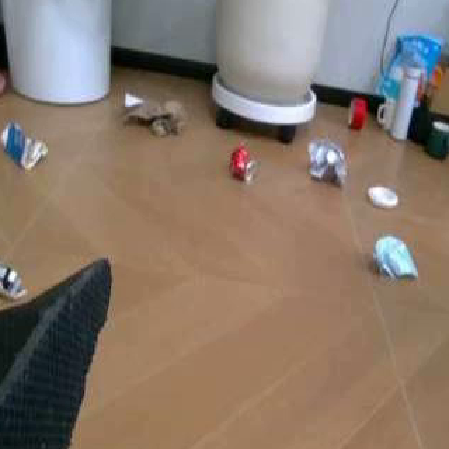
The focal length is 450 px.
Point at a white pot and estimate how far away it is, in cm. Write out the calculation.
Pixel: (56, 3)
Edge pixels: (3, 15), (111, 15)
Apparent size = 111 - 3 = 108 px
Actual size: about 34.5 cm
Depth = focal length * actual size / apparent size = 450 * 34.5 / 108 = 143.8 cm
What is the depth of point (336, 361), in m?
0.861
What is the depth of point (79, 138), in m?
1.391
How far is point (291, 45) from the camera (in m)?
1.467
